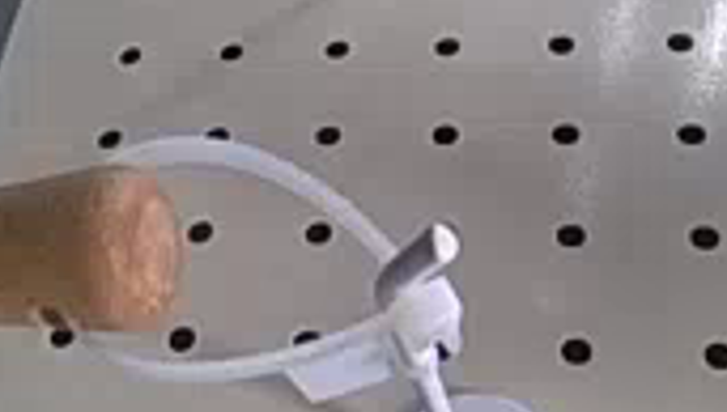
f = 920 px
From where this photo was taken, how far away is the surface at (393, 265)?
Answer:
10.2 centimetres.
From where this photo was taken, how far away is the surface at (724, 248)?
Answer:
21.1 centimetres.
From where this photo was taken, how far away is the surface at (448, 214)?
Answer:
22.0 centimetres.
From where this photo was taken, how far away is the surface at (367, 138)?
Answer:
23.5 centimetres.
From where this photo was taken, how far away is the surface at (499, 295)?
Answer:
20.7 centimetres.
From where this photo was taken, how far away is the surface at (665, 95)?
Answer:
23.6 centimetres.
